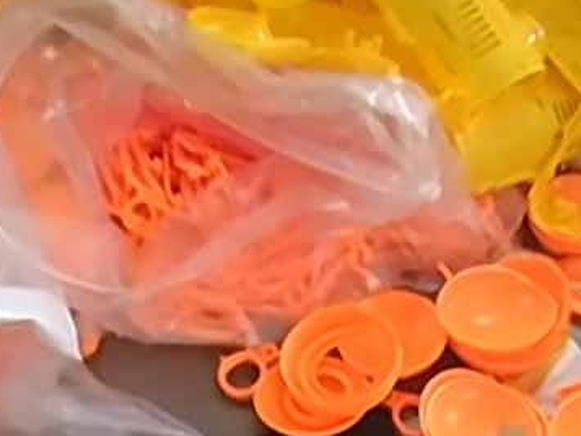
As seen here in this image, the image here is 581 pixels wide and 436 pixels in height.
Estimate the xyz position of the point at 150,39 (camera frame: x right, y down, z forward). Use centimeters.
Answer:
(-6.4, -8.1, 47.1)

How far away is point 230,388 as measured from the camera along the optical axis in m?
0.497

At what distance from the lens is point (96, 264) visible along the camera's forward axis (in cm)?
49.8

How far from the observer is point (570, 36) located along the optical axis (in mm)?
581

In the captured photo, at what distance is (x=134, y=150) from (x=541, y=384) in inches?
9.65

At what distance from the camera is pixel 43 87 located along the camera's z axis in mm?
518

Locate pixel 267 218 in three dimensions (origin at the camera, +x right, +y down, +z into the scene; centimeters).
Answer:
(-1.2, 0.1, 52.7)

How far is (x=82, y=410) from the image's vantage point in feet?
1.493

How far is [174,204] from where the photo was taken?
533mm

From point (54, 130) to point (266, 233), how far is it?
118 millimetres

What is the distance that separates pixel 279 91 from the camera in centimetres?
46.5

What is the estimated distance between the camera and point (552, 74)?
55.7 cm

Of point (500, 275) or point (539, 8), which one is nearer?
point (500, 275)

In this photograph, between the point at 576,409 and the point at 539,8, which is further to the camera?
the point at 539,8

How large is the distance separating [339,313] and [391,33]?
147 millimetres

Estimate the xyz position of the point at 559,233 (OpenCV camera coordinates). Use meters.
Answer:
(0.149, 0.009, 0.557)

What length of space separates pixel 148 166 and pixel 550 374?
0.234m

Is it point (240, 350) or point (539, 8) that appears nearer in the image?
point (240, 350)

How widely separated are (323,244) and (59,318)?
144mm

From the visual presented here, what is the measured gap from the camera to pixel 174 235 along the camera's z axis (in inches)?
21.06

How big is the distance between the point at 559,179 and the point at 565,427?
17.2cm
